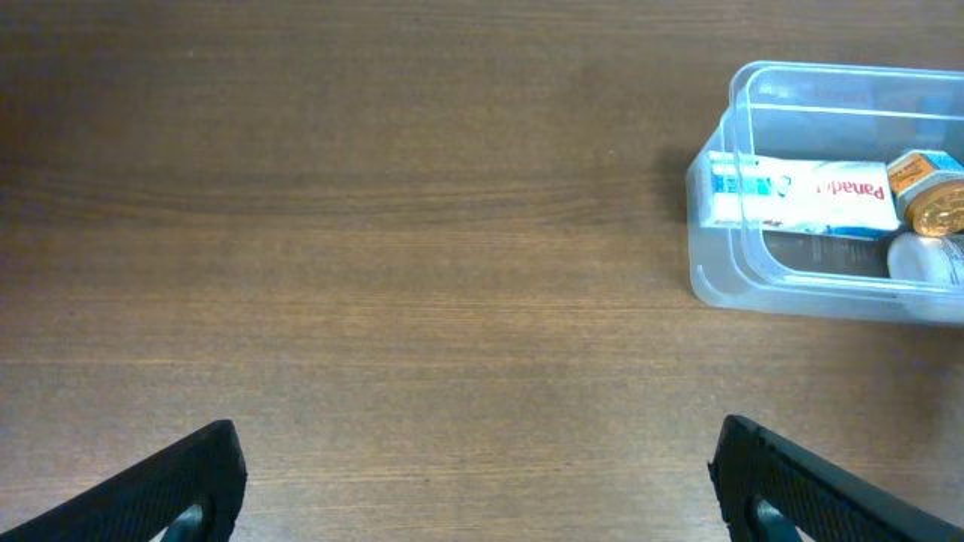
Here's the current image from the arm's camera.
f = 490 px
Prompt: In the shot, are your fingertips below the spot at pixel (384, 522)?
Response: no

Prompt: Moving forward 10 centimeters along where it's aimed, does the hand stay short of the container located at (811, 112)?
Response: yes

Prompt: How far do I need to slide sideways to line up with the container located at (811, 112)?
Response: right: 20.6 centimeters

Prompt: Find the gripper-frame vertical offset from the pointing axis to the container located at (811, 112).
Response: up: 2.9 centimeters

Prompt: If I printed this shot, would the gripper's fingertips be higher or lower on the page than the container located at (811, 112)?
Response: lower

